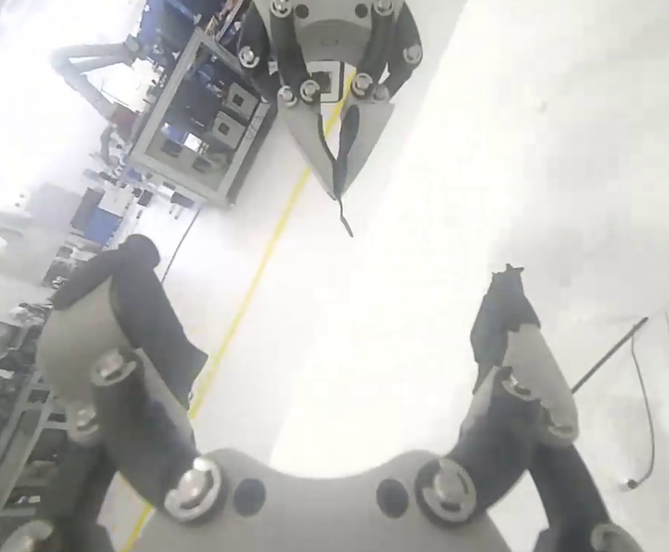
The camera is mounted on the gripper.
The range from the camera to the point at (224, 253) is 2.84 m.
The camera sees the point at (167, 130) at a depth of 2.79 m.
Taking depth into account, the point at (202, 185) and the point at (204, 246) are 0.64 m apart.
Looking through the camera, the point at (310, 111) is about 0.15 m away.
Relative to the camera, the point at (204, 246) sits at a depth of 3.32 m.
